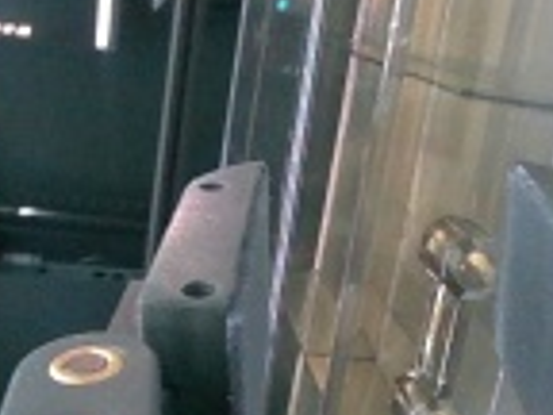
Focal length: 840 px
The small metal handle @ <435, 332> — depth, in mm?
=> It's about 153 millimetres away.
Which of the two, the point at <432, 297> or the point at <90, 67>, is further from the camera?
=> I'd go with the point at <90, 67>.
Of the two, the point at <36, 328> and the point at <539, 9>, which one is farther back?
=> I think the point at <36, 328>.
From this vantage point, how far off is the point at <447, 240>, in mm?
=> Roughly 148 millimetres from the viewpoint.
Can you tell how far the point at <485, 209> is from the camera, in mm?
=> 148 millimetres from the camera.
